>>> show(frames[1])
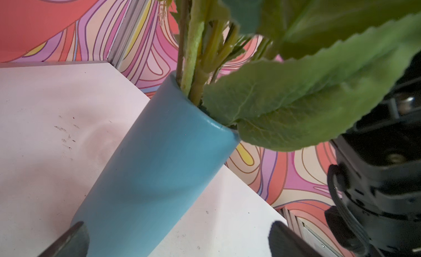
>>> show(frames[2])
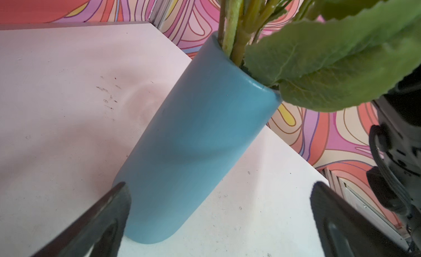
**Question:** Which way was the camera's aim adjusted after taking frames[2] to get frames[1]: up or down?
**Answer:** Up

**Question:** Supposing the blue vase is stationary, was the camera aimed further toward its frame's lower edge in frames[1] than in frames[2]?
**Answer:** No

